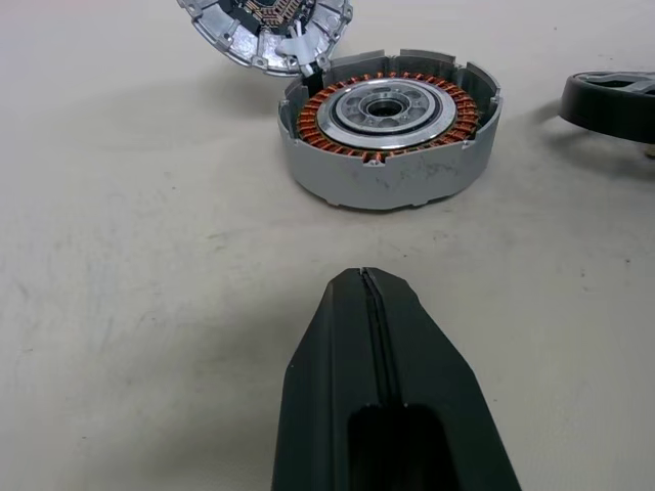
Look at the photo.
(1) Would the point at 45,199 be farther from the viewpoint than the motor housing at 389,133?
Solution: yes
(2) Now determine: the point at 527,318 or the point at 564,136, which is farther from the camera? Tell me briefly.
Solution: The more distant is the point at 564,136.
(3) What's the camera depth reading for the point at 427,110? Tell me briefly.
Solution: Somewhere near 166 millimetres.
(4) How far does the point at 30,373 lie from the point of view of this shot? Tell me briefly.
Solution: Approximately 126 millimetres.
